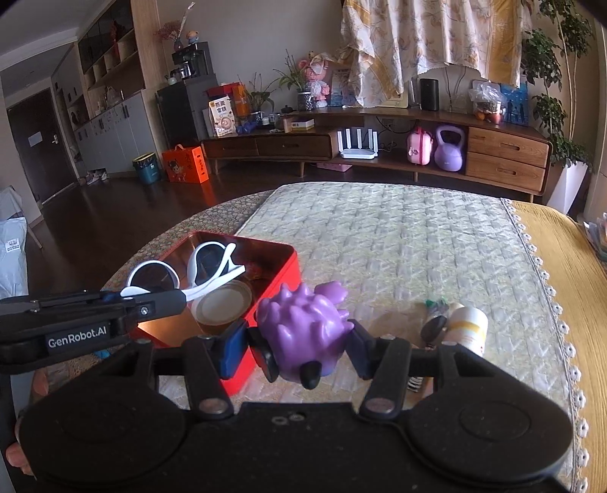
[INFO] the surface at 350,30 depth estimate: 126 centimeters.
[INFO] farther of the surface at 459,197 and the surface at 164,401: The surface at 459,197.
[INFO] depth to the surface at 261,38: 168 centimeters.
